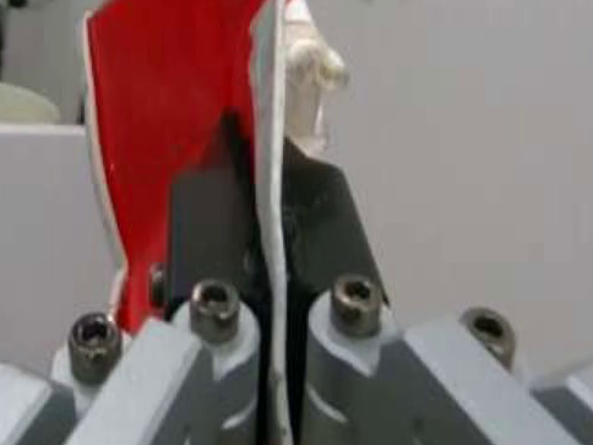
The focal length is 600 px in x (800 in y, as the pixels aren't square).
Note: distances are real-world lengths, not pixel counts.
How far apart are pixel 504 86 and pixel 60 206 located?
2.349 feet

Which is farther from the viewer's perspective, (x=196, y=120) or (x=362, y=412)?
(x=196, y=120)

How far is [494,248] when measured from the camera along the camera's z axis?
1.042 m

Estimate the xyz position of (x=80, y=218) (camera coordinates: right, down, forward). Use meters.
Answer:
(-0.331, -0.003, 0.884)

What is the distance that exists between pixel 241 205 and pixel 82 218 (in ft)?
2.743

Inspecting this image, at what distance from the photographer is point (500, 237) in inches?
40.78

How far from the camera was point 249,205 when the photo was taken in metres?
0.114

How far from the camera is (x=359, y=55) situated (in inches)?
46.26

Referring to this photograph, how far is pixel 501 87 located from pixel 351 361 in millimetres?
1005

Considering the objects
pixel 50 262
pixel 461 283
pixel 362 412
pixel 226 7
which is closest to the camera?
pixel 362 412

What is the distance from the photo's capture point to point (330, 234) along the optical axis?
0.363 feet

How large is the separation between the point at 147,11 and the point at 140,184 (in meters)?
0.036

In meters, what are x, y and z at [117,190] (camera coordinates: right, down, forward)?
(-0.051, -0.007, 0.166)

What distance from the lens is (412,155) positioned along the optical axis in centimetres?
111.8

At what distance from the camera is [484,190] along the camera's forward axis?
3.433 ft

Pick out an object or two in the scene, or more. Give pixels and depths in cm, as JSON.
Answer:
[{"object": "red packet", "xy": [179, 82], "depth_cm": 15.1}]

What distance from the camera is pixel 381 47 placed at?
1.148 m

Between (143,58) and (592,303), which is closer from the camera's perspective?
(143,58)
